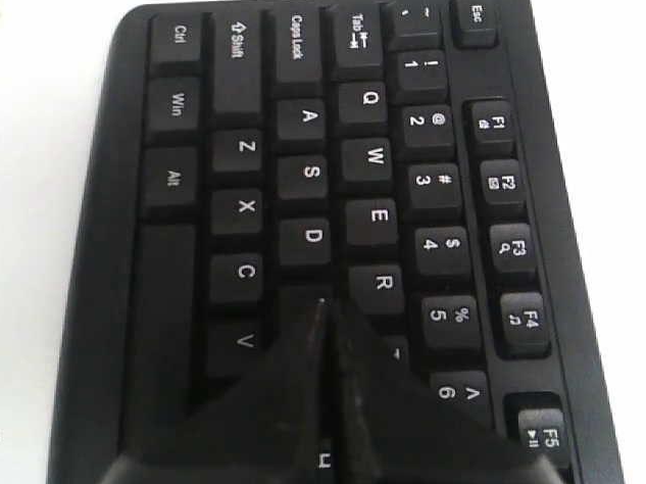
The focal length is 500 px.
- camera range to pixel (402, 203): 14.4 centimeters
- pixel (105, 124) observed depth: 15.6 centimeters
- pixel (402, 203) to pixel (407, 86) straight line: 3.8 centimeters
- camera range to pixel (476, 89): 15.6 centimeters
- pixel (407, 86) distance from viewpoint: 15.3 centimeters
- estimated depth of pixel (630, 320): 15.4 centimeters
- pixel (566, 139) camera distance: 16.6 centimeters
